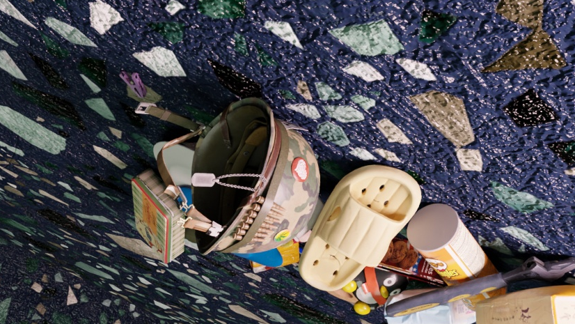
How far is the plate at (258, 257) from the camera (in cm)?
110.4
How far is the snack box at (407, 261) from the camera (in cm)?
105.1
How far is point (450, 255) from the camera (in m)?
0.910
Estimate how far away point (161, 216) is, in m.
1.235
